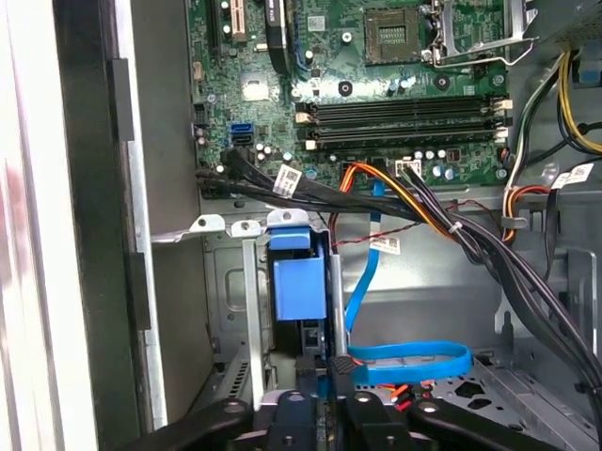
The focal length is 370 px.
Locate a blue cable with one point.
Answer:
(414,371)

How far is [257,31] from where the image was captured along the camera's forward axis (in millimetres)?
288

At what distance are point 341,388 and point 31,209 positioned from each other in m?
0.13

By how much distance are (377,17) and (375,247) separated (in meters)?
0.18

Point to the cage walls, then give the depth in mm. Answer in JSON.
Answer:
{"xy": [250, 311], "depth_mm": 164}

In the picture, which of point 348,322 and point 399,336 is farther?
point 399,336

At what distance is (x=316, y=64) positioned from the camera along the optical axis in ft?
0.95

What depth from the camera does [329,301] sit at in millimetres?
172

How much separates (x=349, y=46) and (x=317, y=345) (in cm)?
23.2

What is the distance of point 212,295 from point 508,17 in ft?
1.04

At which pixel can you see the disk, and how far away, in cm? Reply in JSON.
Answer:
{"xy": [301, 289], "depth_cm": 15.9}

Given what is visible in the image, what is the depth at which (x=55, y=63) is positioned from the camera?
0.458ft

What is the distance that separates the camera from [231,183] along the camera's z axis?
245mm

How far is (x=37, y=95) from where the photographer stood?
14.0 cm

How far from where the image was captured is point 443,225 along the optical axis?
0.24 m

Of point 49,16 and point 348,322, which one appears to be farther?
point 348,322

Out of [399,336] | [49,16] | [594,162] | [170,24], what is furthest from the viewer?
[399,336]

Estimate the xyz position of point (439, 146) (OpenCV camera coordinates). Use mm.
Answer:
(109, -65, 288)

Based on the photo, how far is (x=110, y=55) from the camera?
14.2cm

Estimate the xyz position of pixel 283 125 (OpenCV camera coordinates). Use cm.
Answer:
(-1.2, -8.1, 29.1)
